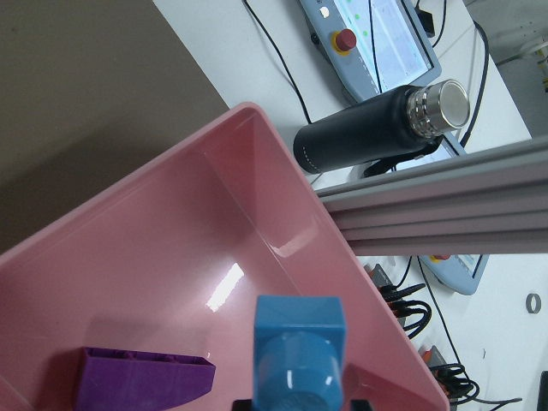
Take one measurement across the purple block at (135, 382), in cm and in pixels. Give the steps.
Actual size ≈ 9.6 cm
Endpoints: (78, 378), (211, 389)
Apparent size = √((211 - 78)² + (389 - 378)²) = 133 px
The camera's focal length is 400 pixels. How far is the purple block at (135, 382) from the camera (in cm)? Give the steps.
Distance = focal length · actual size / apparent size = 400 · 9.6 / 133 = 28.9 cm
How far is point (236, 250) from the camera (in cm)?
36.9
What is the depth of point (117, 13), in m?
0.34
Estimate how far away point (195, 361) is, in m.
0.33
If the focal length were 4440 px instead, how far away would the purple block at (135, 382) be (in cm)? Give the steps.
Distance = focal length · actual size / apparent size = 4440 · 9.6 / 133 = 320.5 cm
